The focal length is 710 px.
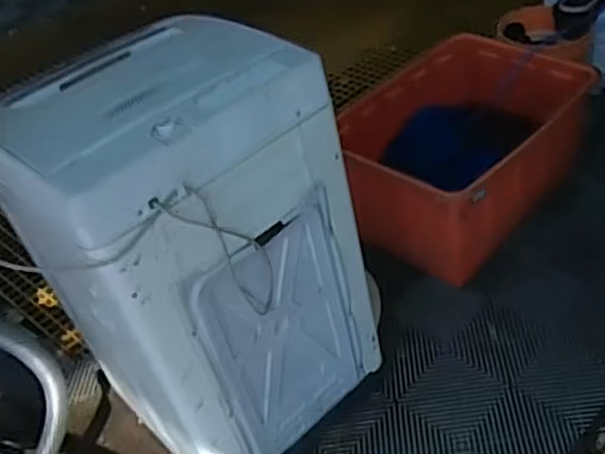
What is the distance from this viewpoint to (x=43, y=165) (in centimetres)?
107.1

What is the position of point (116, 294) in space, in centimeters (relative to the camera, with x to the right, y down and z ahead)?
(-28.3, 10.5, 113.7)

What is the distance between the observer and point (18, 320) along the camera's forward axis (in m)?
2.213

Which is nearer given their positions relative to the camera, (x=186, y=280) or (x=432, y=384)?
(x=186, y=280)

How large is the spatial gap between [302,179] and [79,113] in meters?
0.378

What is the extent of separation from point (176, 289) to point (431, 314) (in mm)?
890

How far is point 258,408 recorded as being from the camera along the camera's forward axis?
1.441 metres

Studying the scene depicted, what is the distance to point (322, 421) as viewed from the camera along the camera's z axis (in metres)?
1.647

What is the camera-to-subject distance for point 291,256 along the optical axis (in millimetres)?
1326

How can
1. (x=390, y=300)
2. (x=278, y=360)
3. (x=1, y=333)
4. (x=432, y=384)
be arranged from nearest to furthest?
1. (x=1, y=333)
2. (x=278, y=360)
3. (x=432, y=384)
4. (x=390, y=300)

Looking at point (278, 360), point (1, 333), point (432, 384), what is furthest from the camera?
point (432, 384)

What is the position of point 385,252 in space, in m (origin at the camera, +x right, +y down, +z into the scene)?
(0.226, 0.068, 1.926)

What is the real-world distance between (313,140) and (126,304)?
41.6 cm

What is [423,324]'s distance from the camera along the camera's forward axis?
6.028 ft

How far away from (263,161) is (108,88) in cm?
31.2

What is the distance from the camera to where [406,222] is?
1.811m

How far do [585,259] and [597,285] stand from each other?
4.60 inches

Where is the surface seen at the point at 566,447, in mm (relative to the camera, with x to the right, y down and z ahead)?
(581, 489, 1503)

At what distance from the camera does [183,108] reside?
1141 mm

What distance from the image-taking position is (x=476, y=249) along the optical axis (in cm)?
182.3

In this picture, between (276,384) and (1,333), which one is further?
(276,384)

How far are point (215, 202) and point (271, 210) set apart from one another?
127 millimetres

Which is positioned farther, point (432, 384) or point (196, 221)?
point (432, 384)
